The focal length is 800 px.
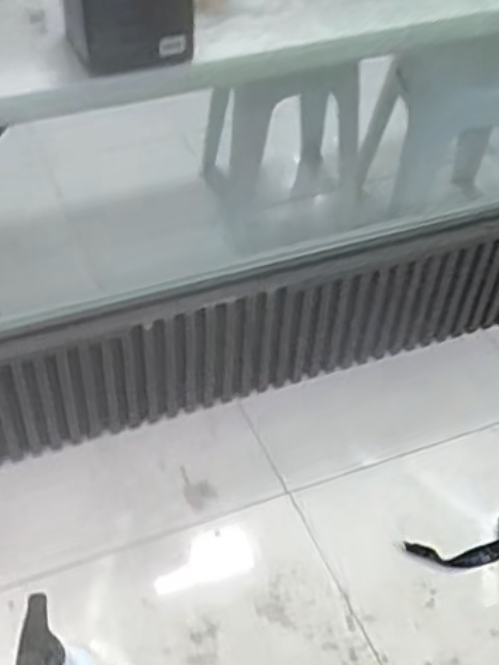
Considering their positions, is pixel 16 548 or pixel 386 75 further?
pixel 386 75

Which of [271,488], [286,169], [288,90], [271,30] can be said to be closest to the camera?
[271,30]

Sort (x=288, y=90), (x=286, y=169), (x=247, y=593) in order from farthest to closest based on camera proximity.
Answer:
(x=286, y=169) → (x=288, y=90) → (x=247, y=593)

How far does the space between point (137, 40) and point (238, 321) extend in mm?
567

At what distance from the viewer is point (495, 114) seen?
178.2cm

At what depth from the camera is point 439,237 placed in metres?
1.567

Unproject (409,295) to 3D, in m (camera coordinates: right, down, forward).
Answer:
(0.322, -0.074, 1.652)

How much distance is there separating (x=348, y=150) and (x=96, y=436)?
1019 mm

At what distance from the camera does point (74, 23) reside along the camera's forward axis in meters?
1.138

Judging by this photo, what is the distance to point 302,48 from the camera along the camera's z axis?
125.0 centimetres

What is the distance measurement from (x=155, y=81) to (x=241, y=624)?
87.9cm

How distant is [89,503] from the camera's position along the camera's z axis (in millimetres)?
1495

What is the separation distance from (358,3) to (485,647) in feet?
3.447

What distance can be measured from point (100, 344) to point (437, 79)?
0.969 meters

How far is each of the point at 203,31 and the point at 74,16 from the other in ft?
0.671

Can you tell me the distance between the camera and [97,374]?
1434mm

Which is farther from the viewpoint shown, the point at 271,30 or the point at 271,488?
the point at 271,488

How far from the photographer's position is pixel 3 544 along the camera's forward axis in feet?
4.580

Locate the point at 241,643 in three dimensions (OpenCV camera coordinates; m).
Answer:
(-0.013, 0.514, 1.301)

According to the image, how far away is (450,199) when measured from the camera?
216.2cm

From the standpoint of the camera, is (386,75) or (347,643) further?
(386,75)

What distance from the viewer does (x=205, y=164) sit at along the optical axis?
2.150 metres

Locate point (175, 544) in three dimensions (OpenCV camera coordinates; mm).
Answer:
(-135, 385, 1428)
